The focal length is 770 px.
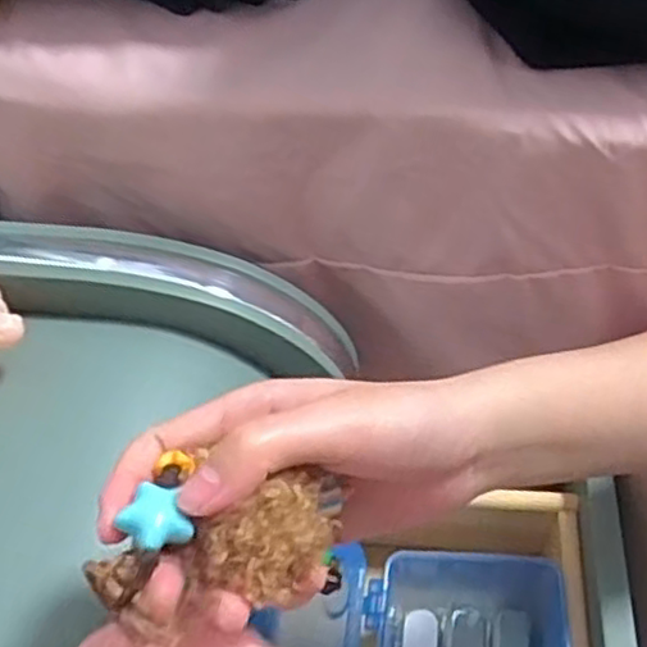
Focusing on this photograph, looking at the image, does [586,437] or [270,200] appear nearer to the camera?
[586,437]

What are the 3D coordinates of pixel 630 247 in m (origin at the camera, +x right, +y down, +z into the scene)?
(0.176, -0.042, 0.422)

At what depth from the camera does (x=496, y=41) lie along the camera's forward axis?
0.386 meters

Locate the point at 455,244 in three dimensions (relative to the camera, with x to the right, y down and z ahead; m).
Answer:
(0.073, -0.044, 0.423)

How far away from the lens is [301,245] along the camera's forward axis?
0.445m

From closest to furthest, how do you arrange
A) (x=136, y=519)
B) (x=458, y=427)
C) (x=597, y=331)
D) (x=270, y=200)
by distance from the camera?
(x=136, y=519)
(x=458, y=427)
(x=270, y=200)
(x=597, y=331)

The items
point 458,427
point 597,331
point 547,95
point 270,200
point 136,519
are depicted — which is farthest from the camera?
point 597,331

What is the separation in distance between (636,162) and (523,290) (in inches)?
4.13

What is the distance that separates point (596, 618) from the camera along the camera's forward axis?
1.313 ft

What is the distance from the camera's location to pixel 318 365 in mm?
425

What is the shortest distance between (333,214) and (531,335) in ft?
0.484

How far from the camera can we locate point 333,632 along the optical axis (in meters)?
0.417

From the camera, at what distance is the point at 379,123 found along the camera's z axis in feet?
1.230

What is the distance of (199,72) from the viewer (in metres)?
0.383

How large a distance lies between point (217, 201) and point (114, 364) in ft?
0.319

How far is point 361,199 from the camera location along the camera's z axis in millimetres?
411

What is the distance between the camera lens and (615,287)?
0.446m

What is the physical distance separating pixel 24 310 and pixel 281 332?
12.3 centimetres

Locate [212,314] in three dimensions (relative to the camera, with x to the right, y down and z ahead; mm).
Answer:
(-54, -6, 403)

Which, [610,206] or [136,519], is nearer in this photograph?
[136,519]

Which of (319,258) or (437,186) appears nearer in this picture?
(437,186)

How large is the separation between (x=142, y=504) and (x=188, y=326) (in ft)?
0.575

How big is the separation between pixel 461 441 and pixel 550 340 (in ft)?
0.718
